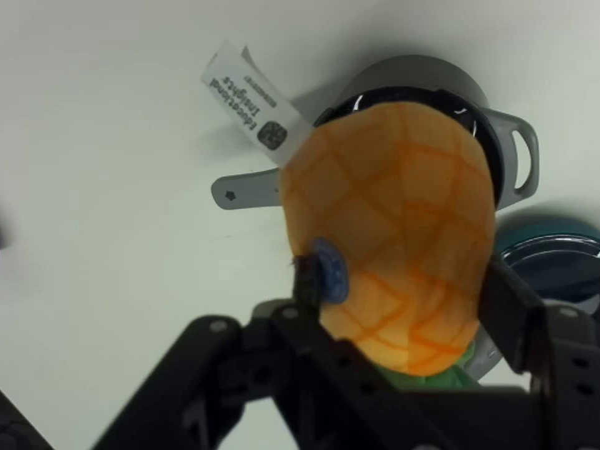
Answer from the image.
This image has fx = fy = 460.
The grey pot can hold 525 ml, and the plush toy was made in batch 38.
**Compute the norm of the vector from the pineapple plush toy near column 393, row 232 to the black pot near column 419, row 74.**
0.142 m

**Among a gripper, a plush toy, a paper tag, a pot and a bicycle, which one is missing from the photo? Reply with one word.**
Bicycle

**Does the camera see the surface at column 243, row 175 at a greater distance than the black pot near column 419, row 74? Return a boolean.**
True

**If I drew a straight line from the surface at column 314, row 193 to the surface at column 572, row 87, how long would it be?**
0.244 m

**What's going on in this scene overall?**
A black gripper reaches in from the bottom of the view and holds a soft orange toy with a crisscross pattern and a white tag. Behind the toy is a grey pot with a dark interior, and a teal-rimmed round container sits off to the right. Everything is on a plain white surface.

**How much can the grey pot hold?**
525 ml

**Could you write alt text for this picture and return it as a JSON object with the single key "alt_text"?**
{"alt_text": "A black robotic gripper holding a soft orange pineapple toy above a small grey pot on a white surface"}

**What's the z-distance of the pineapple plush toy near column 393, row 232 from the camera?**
0.148 m

